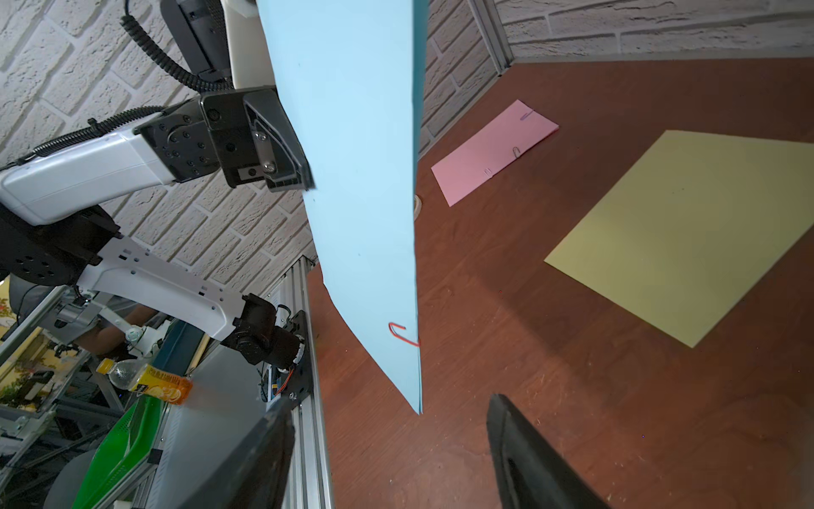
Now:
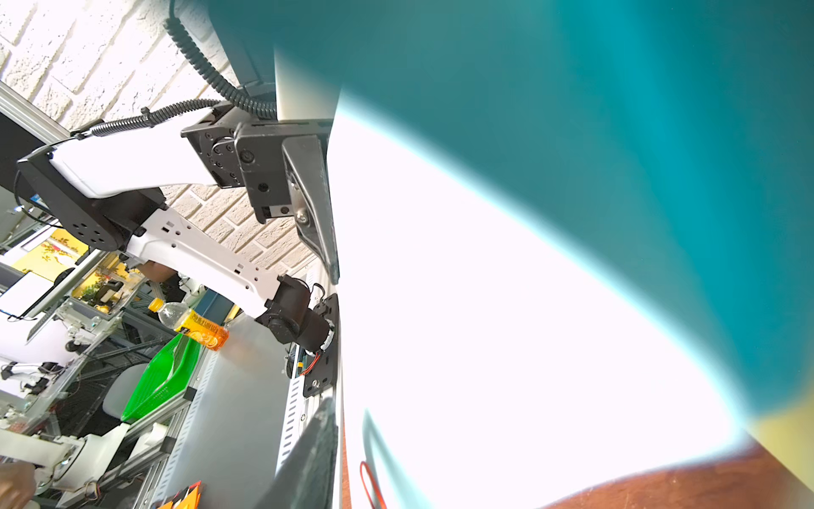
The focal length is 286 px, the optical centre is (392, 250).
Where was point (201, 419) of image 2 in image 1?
[169, 480]
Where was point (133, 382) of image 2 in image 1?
[81, 472]
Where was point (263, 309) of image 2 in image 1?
[232, 329]
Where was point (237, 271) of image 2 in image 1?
[201, 293]
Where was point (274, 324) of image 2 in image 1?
[243, 343]
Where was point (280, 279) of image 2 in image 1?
[245, 298]
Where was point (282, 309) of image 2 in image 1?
[251, 325]
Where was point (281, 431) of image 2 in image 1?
hidden
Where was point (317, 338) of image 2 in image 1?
[288, 353]
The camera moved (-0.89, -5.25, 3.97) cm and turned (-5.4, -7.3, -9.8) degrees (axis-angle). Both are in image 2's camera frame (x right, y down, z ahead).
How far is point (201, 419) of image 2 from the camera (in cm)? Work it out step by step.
In image 1: (169, 480)
Lens distortion: small, but non-square pixels can throw off triangulation
Estimated depth ≈ 65.4 cm
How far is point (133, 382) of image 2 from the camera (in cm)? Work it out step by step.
In image 1: (81, 472)
Lens distortion: small, but non-square pixels can throw off triangulation
Estimated depth ≈ 113.4 cm
